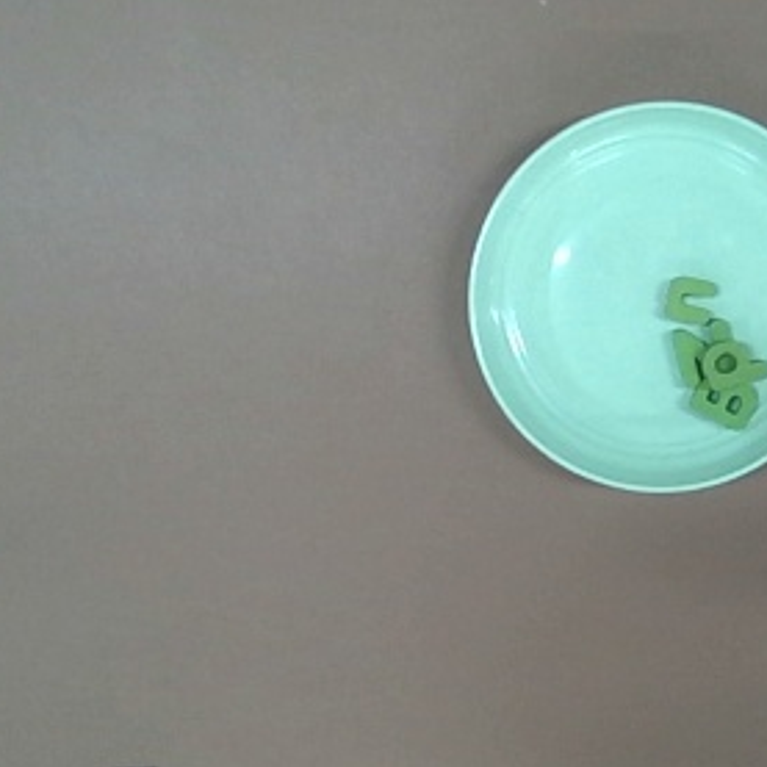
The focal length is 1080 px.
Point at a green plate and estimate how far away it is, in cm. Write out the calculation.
Pixel: (652, 195)
Endpoints: (663, 103), (663, 491)
Apparent span = 491 - 103 = 388 px
Actual span: about 19.9 cm
Distance = focal length * actual span / apparent span = 1080 * 19.9 / 388 = 55.4 cm
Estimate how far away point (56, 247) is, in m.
0.577
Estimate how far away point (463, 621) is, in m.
0.606
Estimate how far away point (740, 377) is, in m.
0.562
